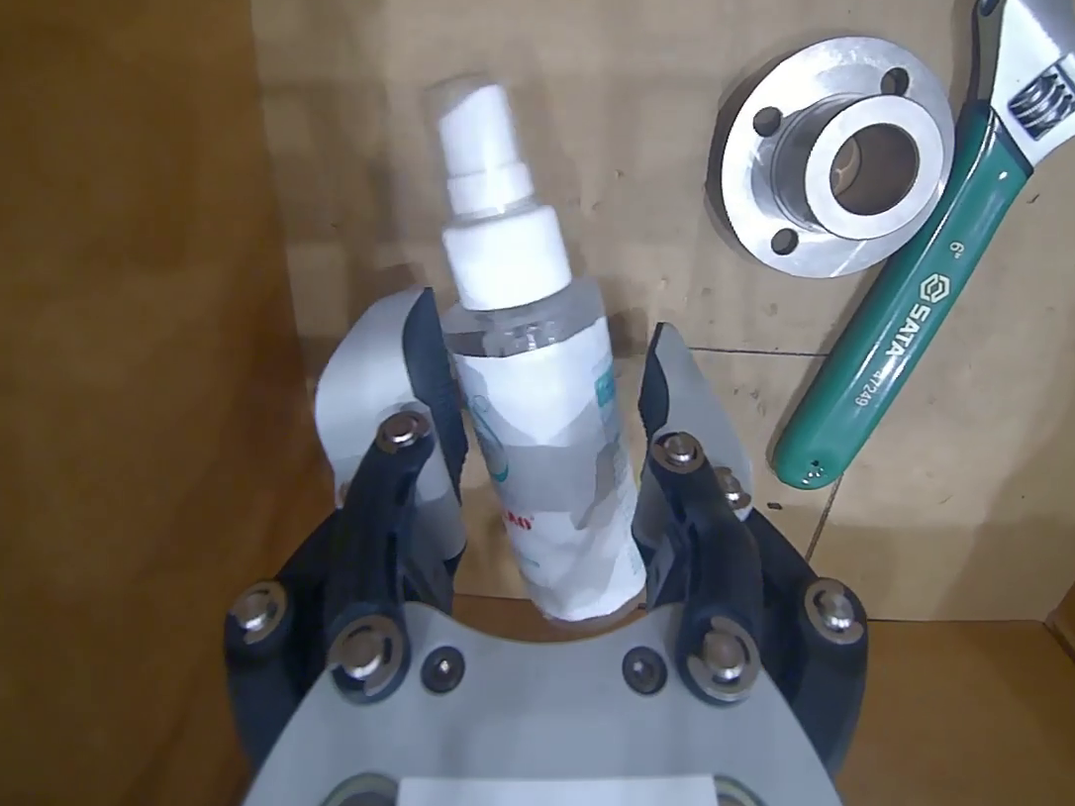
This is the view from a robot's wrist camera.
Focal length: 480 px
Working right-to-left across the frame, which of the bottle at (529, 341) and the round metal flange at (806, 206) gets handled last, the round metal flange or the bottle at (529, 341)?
the bottle
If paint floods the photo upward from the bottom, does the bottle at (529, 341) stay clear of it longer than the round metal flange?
no
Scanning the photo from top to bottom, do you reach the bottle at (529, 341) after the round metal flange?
yes
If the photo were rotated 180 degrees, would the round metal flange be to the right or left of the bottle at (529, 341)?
left
